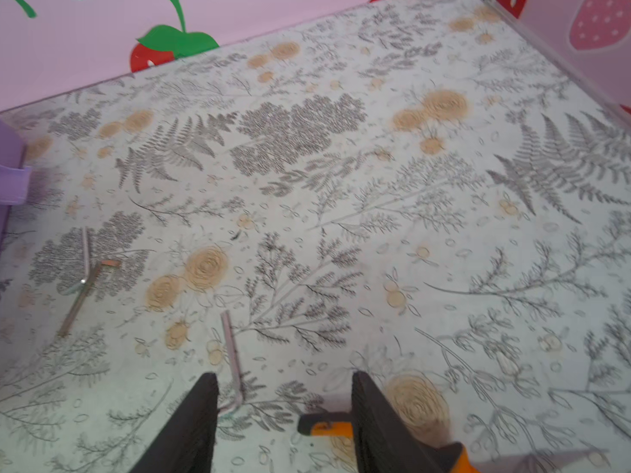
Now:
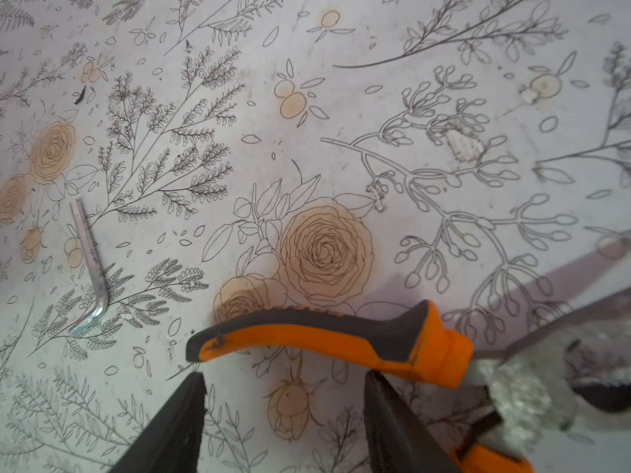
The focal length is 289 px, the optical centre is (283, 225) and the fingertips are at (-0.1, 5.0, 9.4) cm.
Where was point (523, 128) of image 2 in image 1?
[541, 364]
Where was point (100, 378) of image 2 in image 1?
[227, 465]
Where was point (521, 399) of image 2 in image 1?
out of view
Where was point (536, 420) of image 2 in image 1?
out of view
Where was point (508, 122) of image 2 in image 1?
[532, 358]
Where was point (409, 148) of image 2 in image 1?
[472, 354]
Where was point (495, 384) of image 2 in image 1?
out of view
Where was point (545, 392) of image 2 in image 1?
out of view
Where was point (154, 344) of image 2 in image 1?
[278, 447]
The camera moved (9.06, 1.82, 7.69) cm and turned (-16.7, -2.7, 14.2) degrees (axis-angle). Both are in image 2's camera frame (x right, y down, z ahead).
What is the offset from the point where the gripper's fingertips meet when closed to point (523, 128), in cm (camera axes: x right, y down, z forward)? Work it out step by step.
Same point in image 1: (541, 364)
Lens distortion: small, but non-square pixels can throw off triangulation
Depth by eye ≈ 10.2 cm
Right of the camera ≈ 8.5 cm
Down from the camera ≈ -3.2 cm
Offset = (right, down, depth) - fingertips = (8.5, -3.2, 10.2) - (-0.1, 5.0, 9.4) = (8.6, -8.2, 0.8) cm
Is that point where the fingertips would close? no
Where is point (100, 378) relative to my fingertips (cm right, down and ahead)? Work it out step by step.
Same point in image 1: (227, 465)
Lens distortion: small
Corrected for the turn = (227, 465) rotated by (16.7, 2.7, -14.2) degrees = (290, 351)
Shift in x = 290 - 100 = 190 px
Pixels from centre = 290 - 283 = 7 px
Depth = (focal length · move right - pixels from centre · move ahead) / shift = (289 · 9.06 - 7 · 7.69) / 190 = (2618.34 - 53.83) / 190 = 2564.51 / 190 = 13.5 cm
Right of the camera ≈ -8.6 cm
Down from the camera ≈ 6.7 cm
Offset = (right, down, depth) - fingertips = (-8.6, 6.7, 13.5) - (-0.1, 5.0, 9.4) = (-8.5, 1.7, 4.1) cm
Is that point where the fingertips would close? no
